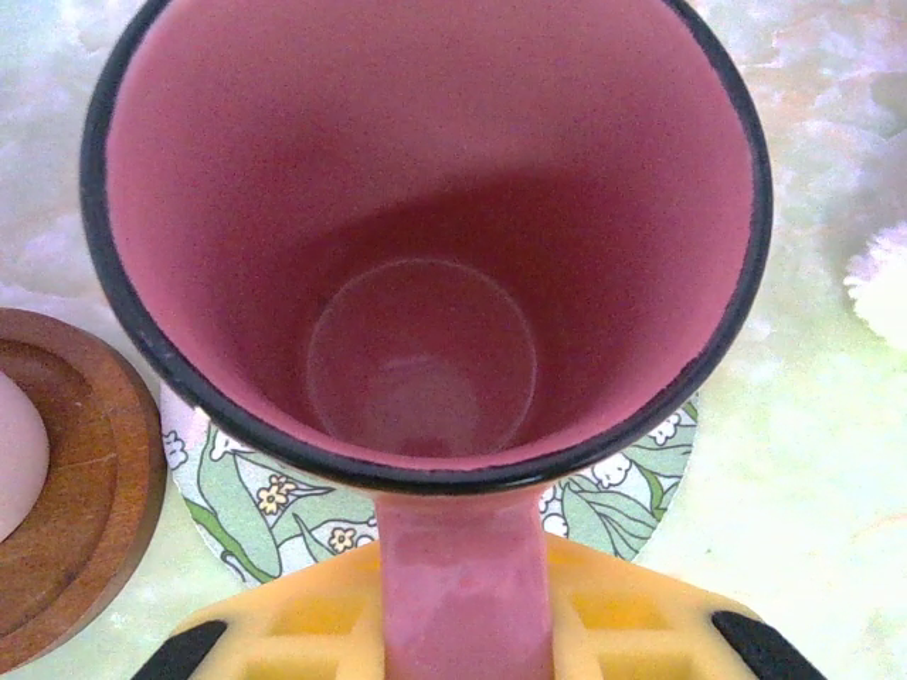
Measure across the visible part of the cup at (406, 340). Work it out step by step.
Real span ≈ 6.6 cm
Endpoints: (133, 340), (731, 340)
Apparent span = 731 - 133 = 598 px
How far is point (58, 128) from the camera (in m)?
0.200
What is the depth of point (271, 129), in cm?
9.3
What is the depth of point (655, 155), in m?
0.084
